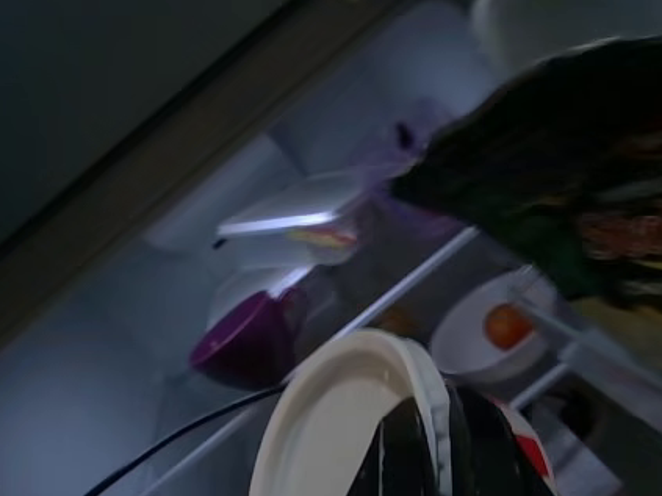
Prompt: Could you estimate how far the point at (x=589, y=418) is from the camera (centimeters)?
Response: 63.2 centimeters.

Prompt: what is distance of the point at (x=346, y=452) to the camera
In centimeters, please.
Response: 14.7 centimeters.

Prompt: Tell me the distance from the viewpoint to the point at (x=423, y=410). In centimeters, please.
Response: 9.4 centimeters.

Prompt: Tell me how far into the scene the point at (x=561, y=269) sits, measured from the camera. In centimeters, please.
Response: 20.9 centimeters.

